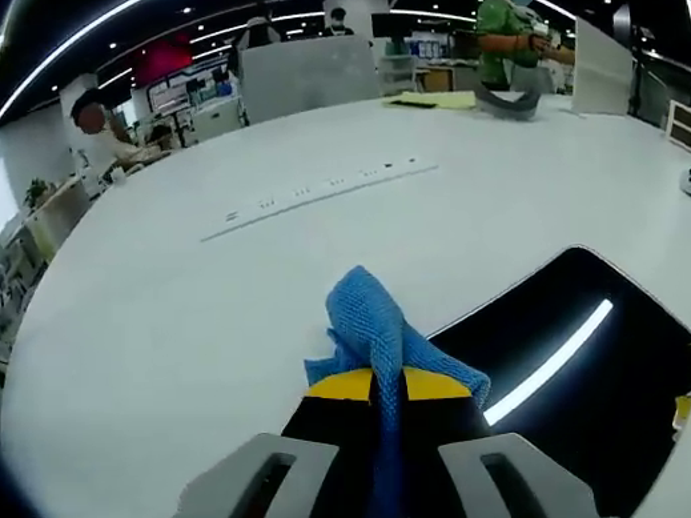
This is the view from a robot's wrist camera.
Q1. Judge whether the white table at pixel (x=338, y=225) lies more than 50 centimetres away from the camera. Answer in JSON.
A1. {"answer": false}

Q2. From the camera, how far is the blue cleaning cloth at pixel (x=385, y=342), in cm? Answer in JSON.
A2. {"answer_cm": 11.1}

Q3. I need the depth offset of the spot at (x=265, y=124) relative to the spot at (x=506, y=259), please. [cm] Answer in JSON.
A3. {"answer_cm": 54.5}

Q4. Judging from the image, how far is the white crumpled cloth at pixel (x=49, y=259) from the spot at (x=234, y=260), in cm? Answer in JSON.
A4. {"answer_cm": null}

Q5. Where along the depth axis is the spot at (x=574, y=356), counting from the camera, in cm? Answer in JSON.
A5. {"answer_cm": 10.9}

